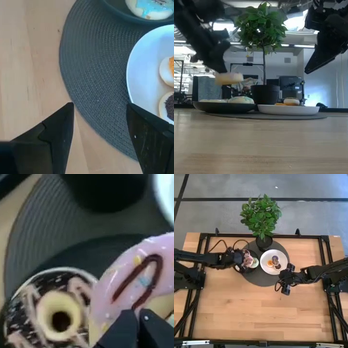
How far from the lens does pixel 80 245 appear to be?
24.0cm

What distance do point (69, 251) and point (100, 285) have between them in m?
0.131

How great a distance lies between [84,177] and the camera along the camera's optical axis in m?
0.238

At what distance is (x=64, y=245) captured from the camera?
271mm

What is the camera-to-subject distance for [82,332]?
0.193 metres

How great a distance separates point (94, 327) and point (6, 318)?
0.387ft

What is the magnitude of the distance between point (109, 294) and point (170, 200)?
188mm

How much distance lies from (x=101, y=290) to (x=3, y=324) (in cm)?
12.7

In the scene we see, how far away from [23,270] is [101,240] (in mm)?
80

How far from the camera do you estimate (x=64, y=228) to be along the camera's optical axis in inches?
11.29

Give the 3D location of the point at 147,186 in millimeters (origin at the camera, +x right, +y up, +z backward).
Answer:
(64, 78, -295)

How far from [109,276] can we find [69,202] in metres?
0.211

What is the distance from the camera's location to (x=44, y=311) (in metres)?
0.206

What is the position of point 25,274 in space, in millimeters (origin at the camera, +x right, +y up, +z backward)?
(-56, -13, -262)

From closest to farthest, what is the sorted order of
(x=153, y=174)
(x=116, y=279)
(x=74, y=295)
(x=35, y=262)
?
(x=116, y=279) → (x=74, y=295) → (x=35, y=262) → (x=153, y=174)

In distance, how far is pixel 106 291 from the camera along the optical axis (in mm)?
109

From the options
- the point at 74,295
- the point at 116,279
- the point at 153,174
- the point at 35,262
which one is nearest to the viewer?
the point at 116,279

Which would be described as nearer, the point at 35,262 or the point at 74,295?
the point at 74,295

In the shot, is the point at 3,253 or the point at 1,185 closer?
the point at 3,253

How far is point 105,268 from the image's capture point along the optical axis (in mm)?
235

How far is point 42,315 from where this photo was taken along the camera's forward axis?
8.03 inches

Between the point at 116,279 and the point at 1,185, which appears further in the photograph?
the point at 1,185

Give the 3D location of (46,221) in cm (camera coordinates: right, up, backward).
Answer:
(-4.2, 4.1, -29.8)
